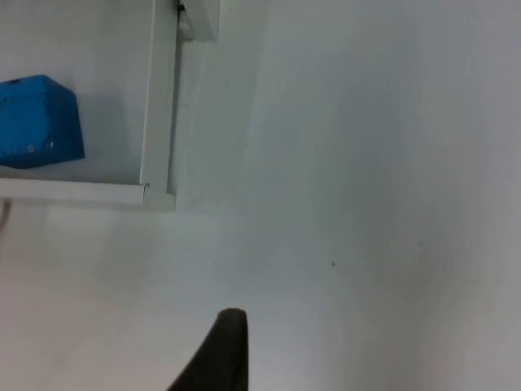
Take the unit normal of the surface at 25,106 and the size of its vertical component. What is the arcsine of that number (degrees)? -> 82 deg
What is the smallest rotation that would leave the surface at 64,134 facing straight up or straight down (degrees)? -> 88 deg
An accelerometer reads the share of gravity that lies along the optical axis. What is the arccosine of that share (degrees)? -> 15 deg
